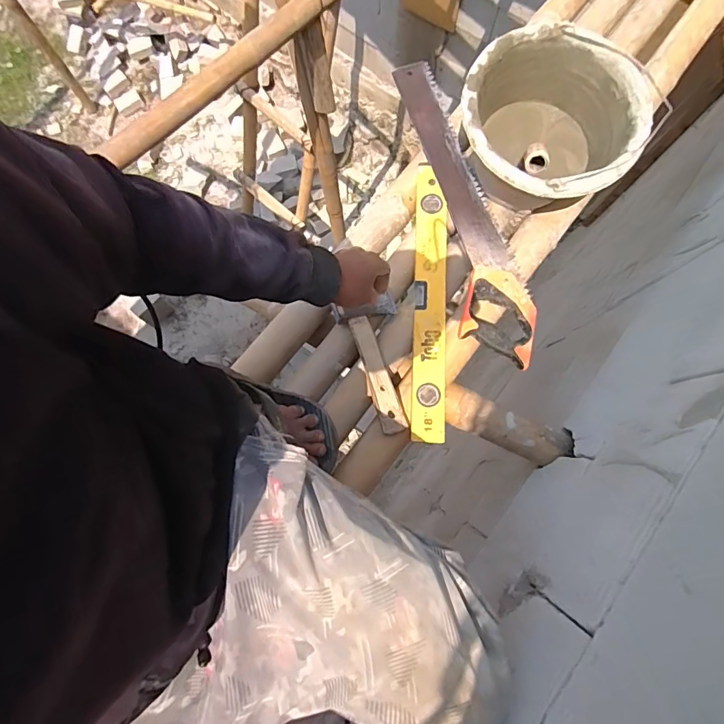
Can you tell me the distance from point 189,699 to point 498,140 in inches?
33.96

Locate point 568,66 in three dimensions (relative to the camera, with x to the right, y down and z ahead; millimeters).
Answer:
(312, -447, 672)

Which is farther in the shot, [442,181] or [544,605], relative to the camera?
[442,181]

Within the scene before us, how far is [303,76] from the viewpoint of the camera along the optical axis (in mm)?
1276

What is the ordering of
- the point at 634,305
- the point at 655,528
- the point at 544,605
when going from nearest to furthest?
the point at 655,528 → the point at 544,605 → the point at 634,305

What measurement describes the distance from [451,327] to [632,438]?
299 millimetres

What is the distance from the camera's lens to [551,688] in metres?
0.410

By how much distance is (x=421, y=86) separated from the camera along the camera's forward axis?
2.614 feet

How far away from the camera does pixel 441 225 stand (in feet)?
2.435

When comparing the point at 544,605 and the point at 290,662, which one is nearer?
the point at 290,662

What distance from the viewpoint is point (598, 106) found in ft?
2.286

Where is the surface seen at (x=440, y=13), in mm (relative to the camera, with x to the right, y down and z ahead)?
(405, -1796, 2287)

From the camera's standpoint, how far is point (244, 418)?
43.2 centimetres

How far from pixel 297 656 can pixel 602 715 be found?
0.239 metres

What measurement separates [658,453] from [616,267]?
0.961 metres

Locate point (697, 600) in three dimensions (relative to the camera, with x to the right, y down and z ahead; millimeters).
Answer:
(242, 171, 330)

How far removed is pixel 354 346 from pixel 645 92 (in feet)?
1.831

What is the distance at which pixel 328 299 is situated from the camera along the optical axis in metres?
0.524

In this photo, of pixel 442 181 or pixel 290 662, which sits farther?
pixel 442 181

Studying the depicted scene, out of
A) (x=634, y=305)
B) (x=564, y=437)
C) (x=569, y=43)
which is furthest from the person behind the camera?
(x=634, y=305)

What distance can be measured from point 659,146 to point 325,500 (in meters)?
2.521

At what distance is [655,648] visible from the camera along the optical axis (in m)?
0.337

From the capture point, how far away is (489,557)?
0.746m
